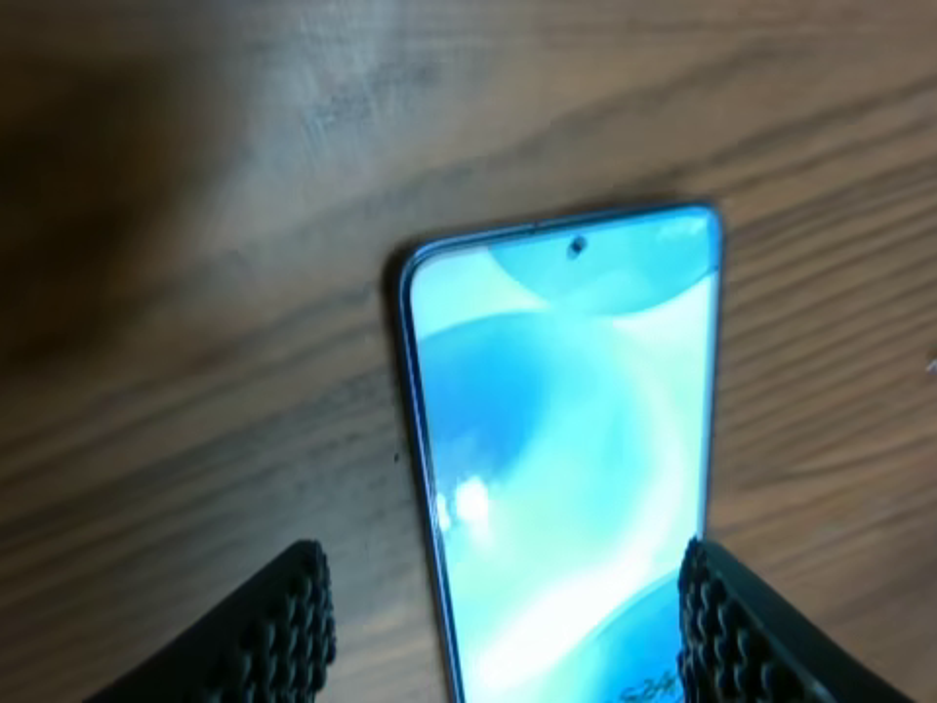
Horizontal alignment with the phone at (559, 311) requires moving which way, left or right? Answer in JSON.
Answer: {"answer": "right"}
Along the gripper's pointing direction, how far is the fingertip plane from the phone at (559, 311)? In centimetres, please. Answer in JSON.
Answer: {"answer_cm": 5.2}
